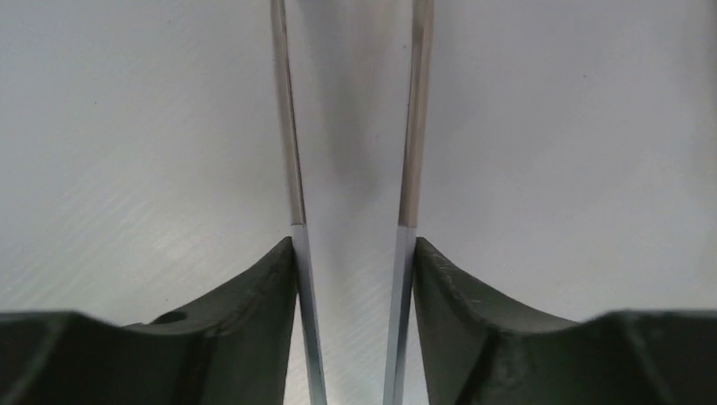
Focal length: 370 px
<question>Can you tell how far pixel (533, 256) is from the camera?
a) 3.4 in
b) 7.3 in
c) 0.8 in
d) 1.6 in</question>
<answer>b) 7.3 in</answer>
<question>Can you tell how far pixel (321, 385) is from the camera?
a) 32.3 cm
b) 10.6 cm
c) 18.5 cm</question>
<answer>c) 18.5 cm</answer>
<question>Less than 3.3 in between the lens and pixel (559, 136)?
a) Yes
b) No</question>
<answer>b) No</answer>
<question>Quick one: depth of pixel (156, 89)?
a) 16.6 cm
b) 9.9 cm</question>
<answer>a) 16.6 cm</answer>
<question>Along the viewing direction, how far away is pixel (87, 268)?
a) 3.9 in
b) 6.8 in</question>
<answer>b) 6.8 in</answer>
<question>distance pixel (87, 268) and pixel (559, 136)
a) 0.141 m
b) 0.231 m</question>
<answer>b) 0.231 m</answer>
